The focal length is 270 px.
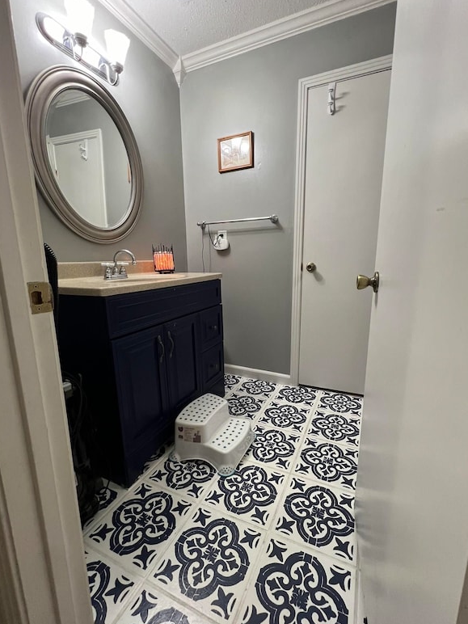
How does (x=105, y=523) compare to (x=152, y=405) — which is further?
(x=152, y=405)

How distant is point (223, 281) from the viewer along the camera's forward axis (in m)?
2.10

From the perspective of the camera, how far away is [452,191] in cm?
31

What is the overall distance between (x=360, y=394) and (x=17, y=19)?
2595 millimetres

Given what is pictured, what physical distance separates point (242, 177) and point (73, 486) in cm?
192

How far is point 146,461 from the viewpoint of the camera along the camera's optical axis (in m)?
1.31

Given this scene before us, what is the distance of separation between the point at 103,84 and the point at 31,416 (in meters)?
1.79

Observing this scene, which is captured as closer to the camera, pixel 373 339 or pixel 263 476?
pixel 373 339

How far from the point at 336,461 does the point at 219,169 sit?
78.0 inches

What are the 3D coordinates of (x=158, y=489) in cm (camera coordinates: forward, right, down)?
(115, -32, 76)

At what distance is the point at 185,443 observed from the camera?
1288mm

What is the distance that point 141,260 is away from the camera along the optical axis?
1.83 meters

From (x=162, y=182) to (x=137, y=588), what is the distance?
210 cm

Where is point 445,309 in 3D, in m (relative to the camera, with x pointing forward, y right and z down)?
(0.31, 0.25, 0.00)

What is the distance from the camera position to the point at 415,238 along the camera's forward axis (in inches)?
17.5

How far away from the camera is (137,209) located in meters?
1.74

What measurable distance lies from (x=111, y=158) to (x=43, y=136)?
1.22ft

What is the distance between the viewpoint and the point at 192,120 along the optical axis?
1988mm

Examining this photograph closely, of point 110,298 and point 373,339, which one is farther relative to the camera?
point 110,298

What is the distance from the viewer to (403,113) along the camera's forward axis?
0.55 meters

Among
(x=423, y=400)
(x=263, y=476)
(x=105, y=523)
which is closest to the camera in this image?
(x=423, y=400)

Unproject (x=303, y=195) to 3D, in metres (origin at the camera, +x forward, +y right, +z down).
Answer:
(1.75, 0.46, -0.77)

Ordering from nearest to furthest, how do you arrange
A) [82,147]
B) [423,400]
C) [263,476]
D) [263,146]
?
[423,400] < [263,476] < [82,147] < [263,146]
